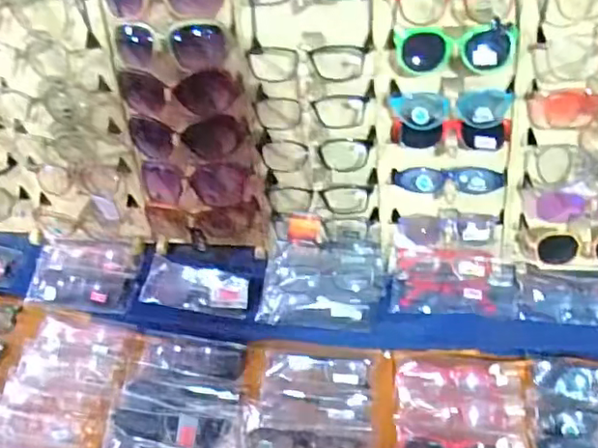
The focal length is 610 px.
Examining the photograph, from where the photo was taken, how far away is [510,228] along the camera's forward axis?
2.420 ft

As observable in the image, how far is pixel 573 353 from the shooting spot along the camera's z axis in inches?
28.46

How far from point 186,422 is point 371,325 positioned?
0.255 meters

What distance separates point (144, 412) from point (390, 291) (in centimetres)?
34.6

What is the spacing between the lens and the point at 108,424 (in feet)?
2.531

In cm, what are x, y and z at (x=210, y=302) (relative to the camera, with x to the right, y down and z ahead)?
(-11.7, 10.4, 80.4)

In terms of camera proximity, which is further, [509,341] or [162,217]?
[162,217]

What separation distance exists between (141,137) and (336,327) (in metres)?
0.339

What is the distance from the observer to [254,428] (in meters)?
0.730

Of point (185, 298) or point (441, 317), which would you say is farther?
point (185, 298)

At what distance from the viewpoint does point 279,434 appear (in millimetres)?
720

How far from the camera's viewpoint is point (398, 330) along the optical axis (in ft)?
2.446

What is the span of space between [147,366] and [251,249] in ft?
0.679

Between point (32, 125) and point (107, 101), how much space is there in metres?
0.113

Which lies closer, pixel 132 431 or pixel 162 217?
pixel 132 431

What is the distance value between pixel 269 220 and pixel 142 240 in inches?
8.04

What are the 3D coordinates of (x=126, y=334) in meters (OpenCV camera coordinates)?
(-0.243, 0.156, 0.863)

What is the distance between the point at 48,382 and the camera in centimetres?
82.7

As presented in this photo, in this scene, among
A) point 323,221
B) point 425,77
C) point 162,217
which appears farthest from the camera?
point 162,217

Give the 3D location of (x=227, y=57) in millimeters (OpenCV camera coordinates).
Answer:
(-82, -193, 706)

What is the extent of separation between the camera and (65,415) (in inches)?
30.98

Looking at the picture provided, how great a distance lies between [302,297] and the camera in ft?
2.528

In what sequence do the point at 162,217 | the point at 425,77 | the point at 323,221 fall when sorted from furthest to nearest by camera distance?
1. the point at 162,217
2. the point at 323,221
3. the point at 425,77
